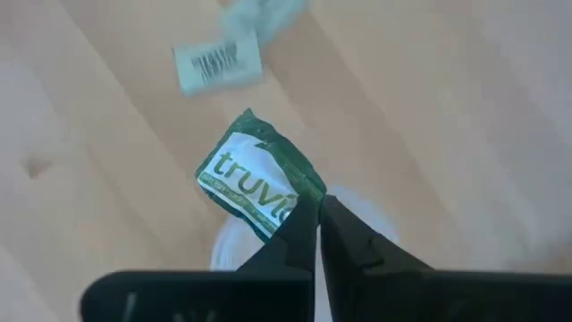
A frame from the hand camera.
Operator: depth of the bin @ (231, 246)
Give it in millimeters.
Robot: 210mm
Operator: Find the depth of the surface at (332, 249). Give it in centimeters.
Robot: 7.7cm
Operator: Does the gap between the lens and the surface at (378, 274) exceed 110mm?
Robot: no
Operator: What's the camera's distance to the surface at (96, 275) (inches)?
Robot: 8.4in
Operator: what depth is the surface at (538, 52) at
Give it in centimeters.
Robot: 19.6cm
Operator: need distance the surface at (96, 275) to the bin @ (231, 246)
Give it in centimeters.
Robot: 10.4cm
